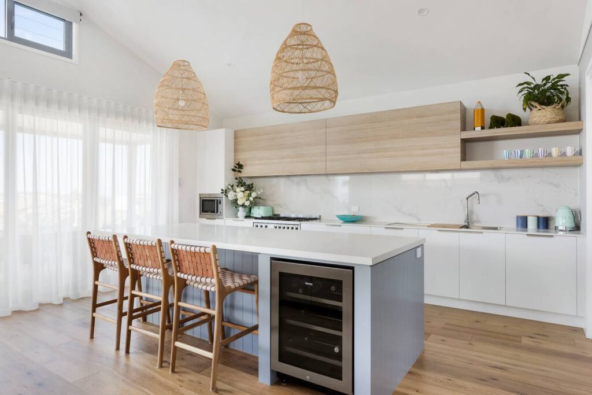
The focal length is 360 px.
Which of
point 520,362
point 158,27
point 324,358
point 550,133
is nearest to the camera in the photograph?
point 324,358

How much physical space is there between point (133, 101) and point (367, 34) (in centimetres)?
318

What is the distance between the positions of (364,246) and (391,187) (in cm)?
250

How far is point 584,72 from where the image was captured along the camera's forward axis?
3.04 metres

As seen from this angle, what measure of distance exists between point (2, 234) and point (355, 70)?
4.11 meters

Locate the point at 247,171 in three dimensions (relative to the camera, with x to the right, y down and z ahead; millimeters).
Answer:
(-724, -390, 5453)

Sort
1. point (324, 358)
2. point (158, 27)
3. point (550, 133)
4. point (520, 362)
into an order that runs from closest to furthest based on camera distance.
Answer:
point (324, 358)
point (520, 362)
point (550, 133)
point (158, 27)

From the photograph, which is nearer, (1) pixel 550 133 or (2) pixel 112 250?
(2) pixel 112 250

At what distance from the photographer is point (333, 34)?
3715 millimetres

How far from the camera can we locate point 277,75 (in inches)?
90.4

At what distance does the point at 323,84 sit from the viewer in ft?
7.32

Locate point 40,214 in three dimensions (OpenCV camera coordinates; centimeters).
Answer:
(-273, 19, 389)

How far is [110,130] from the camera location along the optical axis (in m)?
4.52

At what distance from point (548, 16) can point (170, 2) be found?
357cm

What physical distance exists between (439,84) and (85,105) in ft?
13.6

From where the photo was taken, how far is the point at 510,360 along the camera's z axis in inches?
102

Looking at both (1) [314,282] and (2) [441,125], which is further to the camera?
(2) [441,125]

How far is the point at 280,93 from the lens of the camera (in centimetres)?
229

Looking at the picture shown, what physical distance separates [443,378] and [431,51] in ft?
9.88

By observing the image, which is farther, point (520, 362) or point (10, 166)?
point (10, 166)

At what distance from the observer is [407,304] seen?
238 centimetres

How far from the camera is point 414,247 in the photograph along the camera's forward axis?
2494 millimetres

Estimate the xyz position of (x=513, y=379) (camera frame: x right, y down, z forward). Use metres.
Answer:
(1.38, 1.15, 2.31)
